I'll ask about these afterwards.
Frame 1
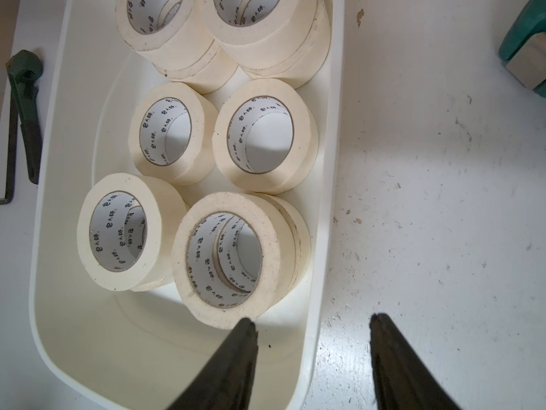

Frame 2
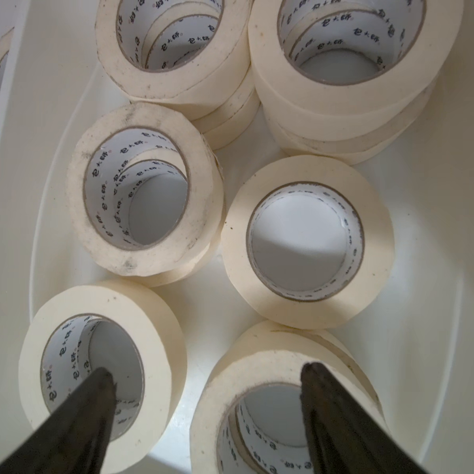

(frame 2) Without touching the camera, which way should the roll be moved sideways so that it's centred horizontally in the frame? Right
